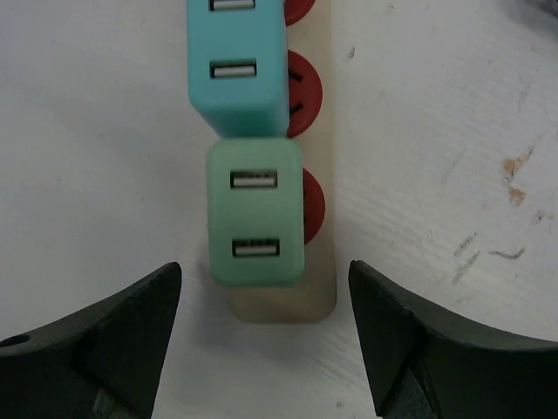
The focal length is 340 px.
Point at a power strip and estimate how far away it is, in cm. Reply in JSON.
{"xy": [309, 301], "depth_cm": 16.4}
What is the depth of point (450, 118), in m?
0.159
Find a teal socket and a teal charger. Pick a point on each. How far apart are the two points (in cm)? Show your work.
Teal socket: at (255, 176), depth ~ 8.8 cm
Teal charger: at (237, 37), depth ~ 8.8 cm
Offset across the image ~ 3.7 cm
Depth offset = 8.8 - 8.8 = 0.0 cm
Total distance = sqrt(offset across the image**2 + depth offset**2) = sqrt(3.7**2 + 0.0**2) = 3.7 cm
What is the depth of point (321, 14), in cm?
16.1
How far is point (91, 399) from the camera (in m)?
0.077
